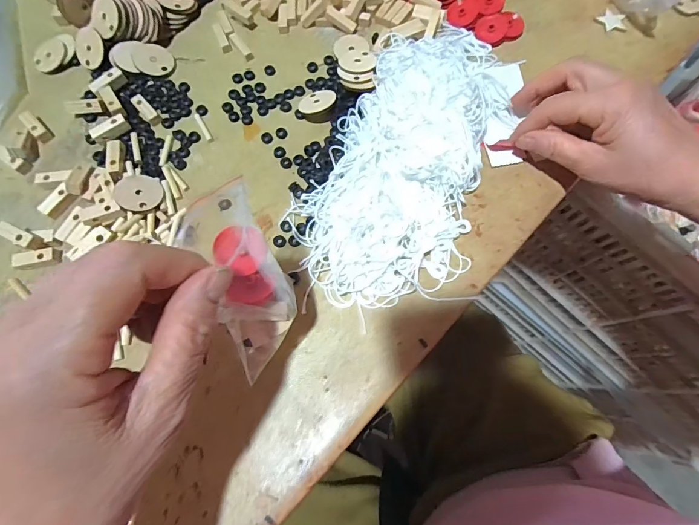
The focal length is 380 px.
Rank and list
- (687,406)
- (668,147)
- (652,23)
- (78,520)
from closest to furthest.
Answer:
(78,520), (668,147), (652,23), (687,406)

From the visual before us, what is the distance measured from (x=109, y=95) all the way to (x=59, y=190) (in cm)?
9.5

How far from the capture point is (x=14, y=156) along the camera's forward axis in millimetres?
316

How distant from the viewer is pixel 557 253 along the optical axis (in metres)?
0.53

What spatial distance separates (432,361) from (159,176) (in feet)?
1.04

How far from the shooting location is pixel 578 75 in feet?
0.91

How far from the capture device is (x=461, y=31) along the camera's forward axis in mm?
359

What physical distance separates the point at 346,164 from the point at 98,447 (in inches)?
9.14

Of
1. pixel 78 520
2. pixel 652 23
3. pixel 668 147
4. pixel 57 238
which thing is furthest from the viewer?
pixel 652 23

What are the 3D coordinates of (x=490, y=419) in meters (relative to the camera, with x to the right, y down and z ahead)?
(0.143, 0.159, 0.384)

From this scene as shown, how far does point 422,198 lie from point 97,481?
25.7 centimetres

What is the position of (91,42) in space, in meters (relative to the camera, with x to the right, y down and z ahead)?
(-0.239, -0.203, 0.350)

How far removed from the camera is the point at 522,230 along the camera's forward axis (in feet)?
1.00

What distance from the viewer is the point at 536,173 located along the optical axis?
0.32 m

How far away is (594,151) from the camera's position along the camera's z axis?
10.60 inches

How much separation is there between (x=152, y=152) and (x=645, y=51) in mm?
463

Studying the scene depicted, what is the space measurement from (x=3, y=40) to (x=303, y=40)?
284mm

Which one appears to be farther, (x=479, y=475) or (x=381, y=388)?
(x=479, y=475)

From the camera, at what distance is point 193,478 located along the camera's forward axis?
254 millimetres

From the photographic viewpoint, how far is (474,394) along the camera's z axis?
0.39 meters

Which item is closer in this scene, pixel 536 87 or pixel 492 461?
pixel 536 87

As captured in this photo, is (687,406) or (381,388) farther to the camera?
(687,406)

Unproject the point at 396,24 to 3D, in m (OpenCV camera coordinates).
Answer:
(0.045, -0.230, 0.366)
